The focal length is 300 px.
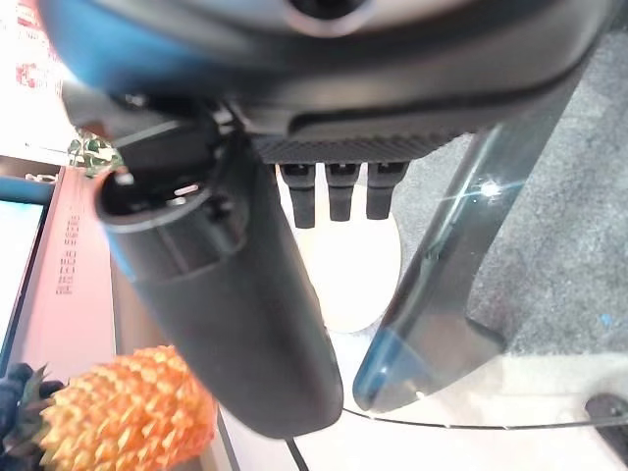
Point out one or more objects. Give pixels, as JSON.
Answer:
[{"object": "pineapple", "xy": [123, 411]}, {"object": "plate", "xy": [351, 264]}]

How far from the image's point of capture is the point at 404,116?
5.5 cm

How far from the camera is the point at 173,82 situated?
0.04 meters

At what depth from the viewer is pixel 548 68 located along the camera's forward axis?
47mm

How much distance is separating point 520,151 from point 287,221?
10.70 inches

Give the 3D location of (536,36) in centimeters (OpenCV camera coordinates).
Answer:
(3.3, -3.1, 4.3)

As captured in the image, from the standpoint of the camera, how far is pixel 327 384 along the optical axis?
8.5 centimetres

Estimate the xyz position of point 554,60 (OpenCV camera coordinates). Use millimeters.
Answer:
(39, -29, 46)

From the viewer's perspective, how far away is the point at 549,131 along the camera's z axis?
0.824ft

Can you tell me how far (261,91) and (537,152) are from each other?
0.30 metres

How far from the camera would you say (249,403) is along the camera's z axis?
7.5 cm

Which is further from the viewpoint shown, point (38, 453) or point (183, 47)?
point (38, 453)

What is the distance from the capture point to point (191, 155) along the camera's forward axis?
0.163 ft

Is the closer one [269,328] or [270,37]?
[270,37]

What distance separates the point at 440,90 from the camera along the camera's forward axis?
50 mm

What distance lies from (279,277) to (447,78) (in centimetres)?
4.7

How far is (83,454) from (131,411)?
0.03m

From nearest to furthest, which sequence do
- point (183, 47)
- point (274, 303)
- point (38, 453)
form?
point (183, 47) < point (274, 303) < point (38, 453)
